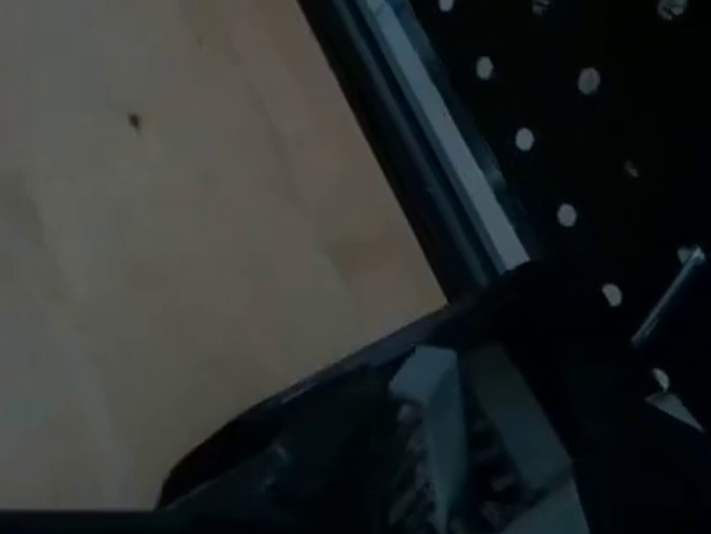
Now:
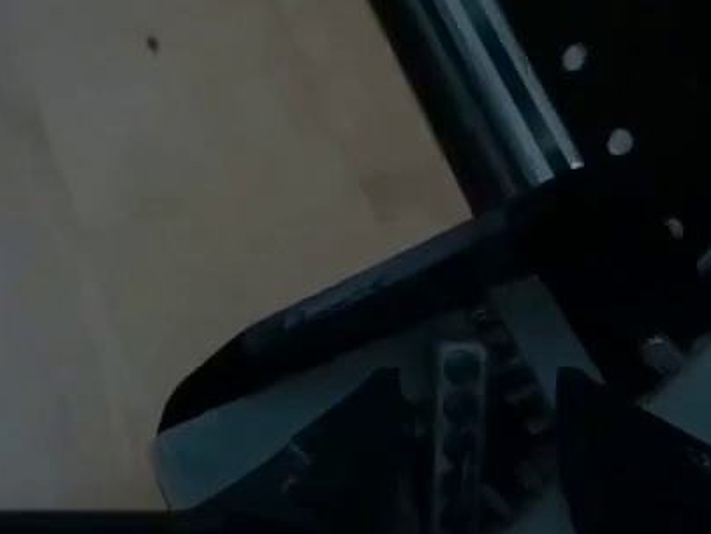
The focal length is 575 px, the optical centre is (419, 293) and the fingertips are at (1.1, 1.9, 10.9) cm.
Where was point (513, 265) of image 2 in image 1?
[481, 344]
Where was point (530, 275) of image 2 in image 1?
[494, 344]
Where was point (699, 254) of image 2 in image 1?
[635, 330]
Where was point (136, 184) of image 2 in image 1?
[123, 260]
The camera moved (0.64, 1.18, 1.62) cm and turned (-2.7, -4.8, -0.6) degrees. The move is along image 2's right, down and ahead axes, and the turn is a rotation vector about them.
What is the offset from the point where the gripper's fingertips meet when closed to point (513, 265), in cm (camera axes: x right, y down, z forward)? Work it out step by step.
Match in image 1: (481, 344)
Lens distortion: small
Without the rotation = (481, 344) rotated by (2.7, 4.8, 0.6) degrees = (530, 318)
Shift in y = 318 − 265 = 53 px
Pixels from centre = 318 − 293 = 25 px
Depth = (focal length × move down − pixels from centre × move ahead) / shift = (575 × 1.18 − 25 × 1.62) / 53 = (678.5 − 40.5) / 53 = 638 / 53 = 12.0 cm
Right of the camera = (x − centre x) × depth / focal length = (513 − 419) × 12.0 / 575 = 2.0 cm
Down from the camera = (y − centre y) × depth / focal length = (265 − 293) × 12.0 / 575 = -0.6 cm
Offset = (right, down, depth) − fingertips = (2.0, -0.6, 12.0) − (1.1, 1.9, 10.9) = (0.9, -2.5, 1.1) cm
Would closing now pinch that exact spot? no
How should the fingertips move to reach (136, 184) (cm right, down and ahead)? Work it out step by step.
Match in image 1: (123, 260)
Lens distortion: small
Without the rotation = (123, 260) rotated by (2.7, 4.8, 0.6) degrees = (181, 232)
Shift in y = 232 − 184 = 48 px
Pixels from centre = 232 − 293 = -61 px
Depth = (focal length × move down − pixels from centre × move ahead) / shift = (575 × 1.18 − (-61) × 1.62) / 48 = (678.5 − (-98.82)) / 48 = 777.32 / 48 = 16.2 cm
Right of the camera = (x − centre x) × depth / focal length = (136 − 419) × 16.2 / 575 = -8.0 cm
Down from the camera = (y − centre y) × depth / focal length = (184 − 293) × 16.2 / 575 = -3.1 cm
Offset = (right, down, depth) − fingertips = (-8.0, -3.1, 16.2) − (1.1, 1.9, 10.9) = (-9.1, -5.0, 5.3) cm
Would closing now pinch that exact spot? no
